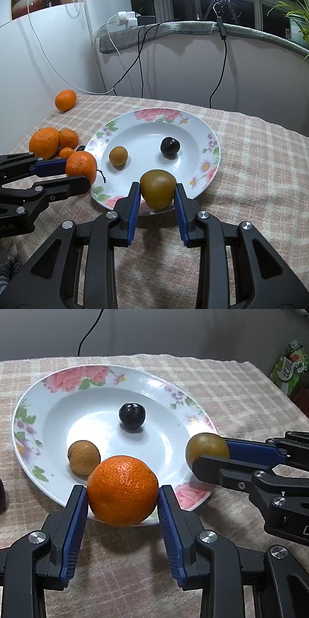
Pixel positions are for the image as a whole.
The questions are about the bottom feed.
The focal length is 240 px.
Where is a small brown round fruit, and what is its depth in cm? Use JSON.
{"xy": [83, 457], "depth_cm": 17.3}
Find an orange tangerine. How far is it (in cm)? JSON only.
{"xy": [122, 490], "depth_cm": 10.7}
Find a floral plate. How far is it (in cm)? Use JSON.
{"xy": [34, 409], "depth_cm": 19.5}
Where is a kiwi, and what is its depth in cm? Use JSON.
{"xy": [206, 447], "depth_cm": 16.0}
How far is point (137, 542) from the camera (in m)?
0.16
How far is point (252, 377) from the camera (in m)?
0.43
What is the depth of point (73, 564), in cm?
7.6
